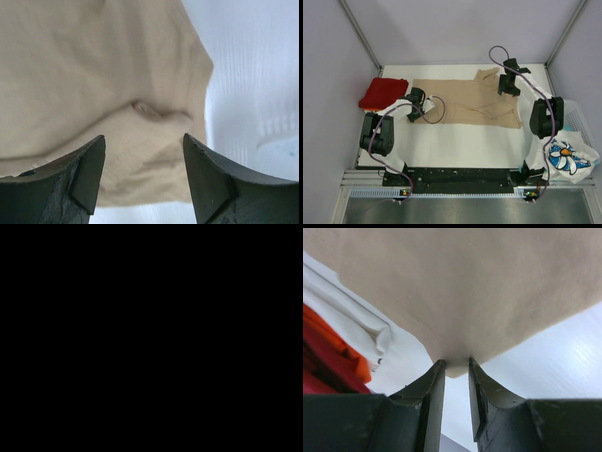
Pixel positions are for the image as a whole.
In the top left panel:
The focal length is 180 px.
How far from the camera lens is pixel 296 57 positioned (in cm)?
21.3

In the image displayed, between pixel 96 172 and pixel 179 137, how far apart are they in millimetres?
148

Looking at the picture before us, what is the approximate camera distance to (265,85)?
0.732 feet

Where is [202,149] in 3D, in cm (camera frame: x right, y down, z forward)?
(3.2, 2.1, 10.9)

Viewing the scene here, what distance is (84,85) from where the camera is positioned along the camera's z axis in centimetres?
21.1

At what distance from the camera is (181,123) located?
237 millimetres

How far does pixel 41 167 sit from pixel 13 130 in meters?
0.189

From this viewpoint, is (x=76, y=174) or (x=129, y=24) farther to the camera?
(x=129, y=24)

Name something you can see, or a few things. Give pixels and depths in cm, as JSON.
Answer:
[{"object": "cloth", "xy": [93, 70], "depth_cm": 20.5}]

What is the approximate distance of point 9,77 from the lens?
20.3 centimetres

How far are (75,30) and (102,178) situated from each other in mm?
196

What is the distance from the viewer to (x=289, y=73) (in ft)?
0.719

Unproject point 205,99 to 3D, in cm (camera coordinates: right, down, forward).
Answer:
(6.8, -1.8, 22.6)

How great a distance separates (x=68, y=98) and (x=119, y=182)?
0.141 meters

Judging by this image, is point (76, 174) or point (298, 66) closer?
point (76, 174)

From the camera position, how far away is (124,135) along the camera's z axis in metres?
0.239

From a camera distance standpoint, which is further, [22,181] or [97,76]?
[97,76]

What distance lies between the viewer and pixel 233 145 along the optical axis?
0.255 metres
